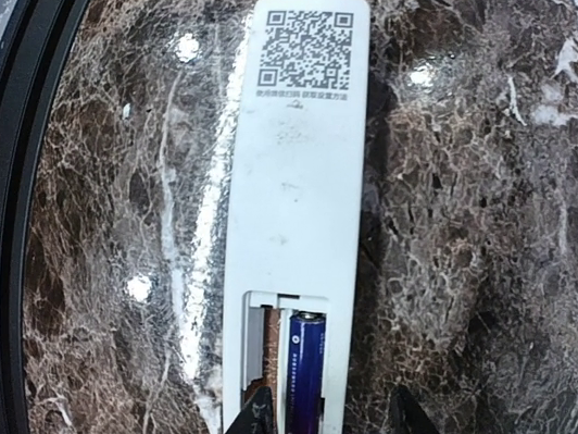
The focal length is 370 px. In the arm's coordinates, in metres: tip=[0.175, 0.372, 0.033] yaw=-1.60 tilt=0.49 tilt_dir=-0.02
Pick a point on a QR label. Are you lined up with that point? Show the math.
QR label: pixel (308, 49)
Where the gripper would land: (331, 399)
Offset right in the picture ≈ -0.006 m
Offset up in the picture ≈ 0.098 m
Picture right, in the arm's axes = (cos(yaw), sin(yaw)) = (cos(-1.60), sin(-1.60)) = (-0.029, -1.000)
Picture up, in the arm's axes = (-sin(yaw), cos(yaw)) = (1.000, -0.029)
Move = offset right * picture right + offset up * picture up = -0.006 * (-0.029, -1.000) + 0.098 * (1.000, -0.029) = (0.098, 0.003) m
Goal = tip + move = (0.175, 0.372) + (0.098, 0.003) = (0.273, 0.375) m
Distance to move = sqrt(0.098^2 + 0.003^2) = 0.098 m
Lined up (within 0.02 m)? 0.098 >= 0.02, so no
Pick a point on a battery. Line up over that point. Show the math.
Battery: pixel (308, 326)
Where the gripper would land: (331, 399)
Offset right in the picture ≈ -0.006 m
Offset up in the picture ≈ 0.022 m
Picture right, in the arm's axes = (cos(yaw), sin(yaw)) = (cos(-1.60), sin(-1.60)) = (-0.029, -1.000)
Picture up, in the arm's axes = (-sin(yaw), cos(yaw)) = (1.000, -0.029)
Move = offset right * picture right + offset up * picture up = -0.006 * (-0.029, -1.000) + 0.022 * (1.000, -0.029) = (0.022, 0.005) m
Goal = tip + move = (0.175, 0.372) + (0.022, 0.005) = (0.197, 0.377) m
Distance to move = sqrt(0.022^2 + 0.005^2) = 0.023 m
Lined up to begin with (within 0.02 m)? 0.023 >= 0.02, so no
